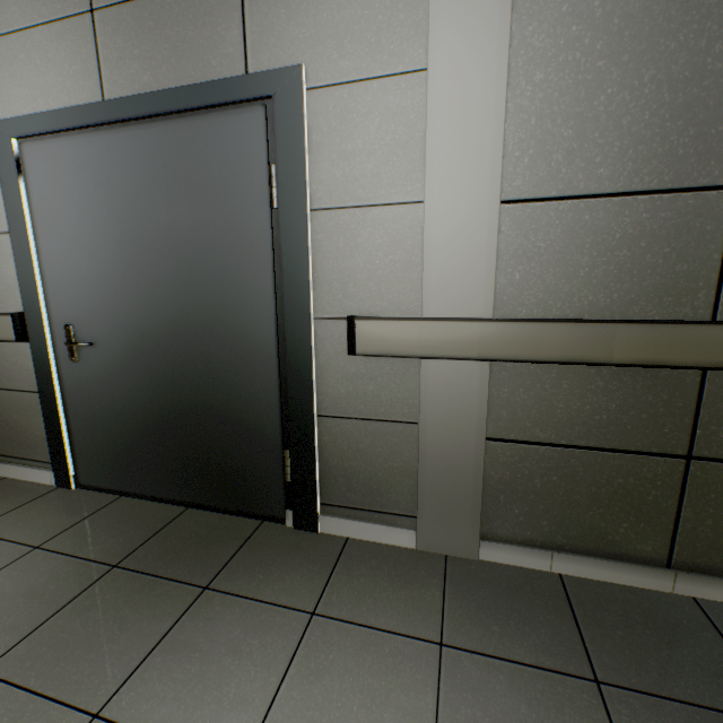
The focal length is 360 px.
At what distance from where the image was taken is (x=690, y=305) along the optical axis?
1342mm

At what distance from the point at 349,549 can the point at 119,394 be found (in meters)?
1.59

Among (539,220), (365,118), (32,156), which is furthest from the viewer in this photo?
(32,156)

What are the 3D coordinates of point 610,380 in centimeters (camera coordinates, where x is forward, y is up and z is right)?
(146, -8, 100)

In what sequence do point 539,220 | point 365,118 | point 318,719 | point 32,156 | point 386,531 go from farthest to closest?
point 32,156 → point 386,531 → point 365,118 → point 539,220 → point 318,719

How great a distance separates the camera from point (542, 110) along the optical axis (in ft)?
4.43

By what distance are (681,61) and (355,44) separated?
1.17m

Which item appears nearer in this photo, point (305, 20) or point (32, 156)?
point (305, 20)

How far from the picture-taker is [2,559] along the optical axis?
1.75 metres

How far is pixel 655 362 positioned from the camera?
4.45ft

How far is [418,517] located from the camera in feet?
5.78

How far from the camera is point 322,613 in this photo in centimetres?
144

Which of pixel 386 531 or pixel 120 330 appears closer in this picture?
pixel 386 531

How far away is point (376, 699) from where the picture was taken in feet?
3.73

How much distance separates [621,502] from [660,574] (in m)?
0.34

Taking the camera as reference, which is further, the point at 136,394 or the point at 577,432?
the point at 136,394

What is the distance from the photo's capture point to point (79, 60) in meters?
1.81

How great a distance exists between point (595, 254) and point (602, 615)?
4.63ft

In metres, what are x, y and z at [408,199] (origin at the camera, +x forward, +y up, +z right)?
(1.53, 0.68, 0.20)

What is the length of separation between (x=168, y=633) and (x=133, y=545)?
0.65 meters

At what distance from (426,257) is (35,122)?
2195 millimetres

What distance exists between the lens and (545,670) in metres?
1.22

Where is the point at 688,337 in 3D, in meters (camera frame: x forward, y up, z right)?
(1.31, 0.09, 1.19)
